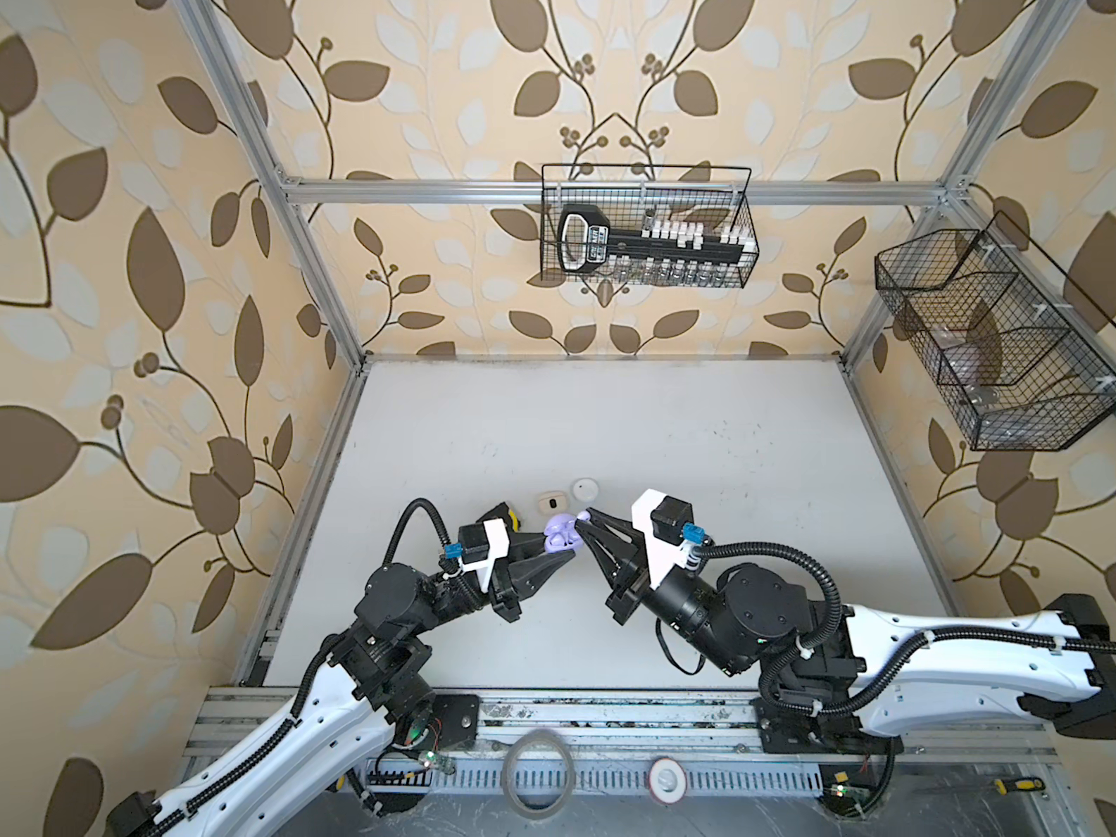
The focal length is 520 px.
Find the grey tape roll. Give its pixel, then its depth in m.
(510, 762), 0.686 m
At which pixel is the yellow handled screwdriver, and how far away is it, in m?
(1003, 787), 0.695 m
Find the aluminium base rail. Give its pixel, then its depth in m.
(550, 745), 0.697 m
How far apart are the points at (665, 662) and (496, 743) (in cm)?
35.2
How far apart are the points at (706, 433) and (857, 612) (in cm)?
63.2
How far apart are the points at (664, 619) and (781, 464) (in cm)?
64.9
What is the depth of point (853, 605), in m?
0.480
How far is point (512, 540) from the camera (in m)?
0.591
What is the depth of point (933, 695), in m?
0.558
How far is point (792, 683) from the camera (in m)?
0.451
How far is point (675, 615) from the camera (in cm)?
48.6
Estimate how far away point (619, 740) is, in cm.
74.2
